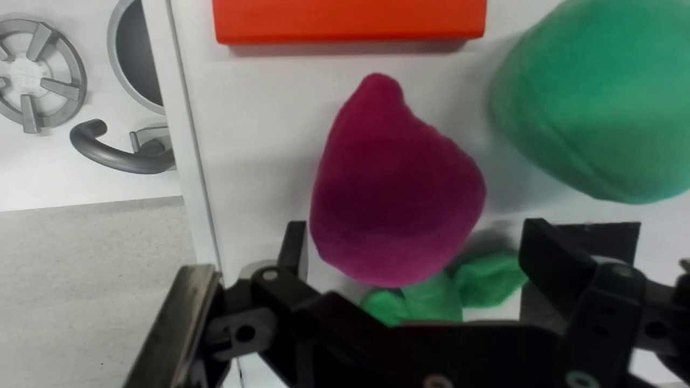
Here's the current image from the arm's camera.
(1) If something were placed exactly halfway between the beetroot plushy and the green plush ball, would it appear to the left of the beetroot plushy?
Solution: No.
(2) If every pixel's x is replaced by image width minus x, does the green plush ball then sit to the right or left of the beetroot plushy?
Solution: Left.
